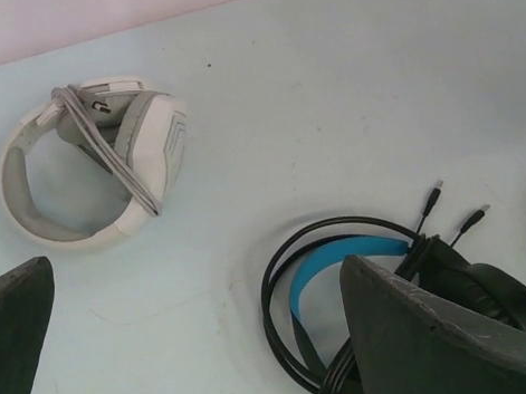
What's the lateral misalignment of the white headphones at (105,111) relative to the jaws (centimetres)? 9.0 cm to the left, more or less.
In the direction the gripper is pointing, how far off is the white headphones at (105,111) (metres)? It's 0.275 m.
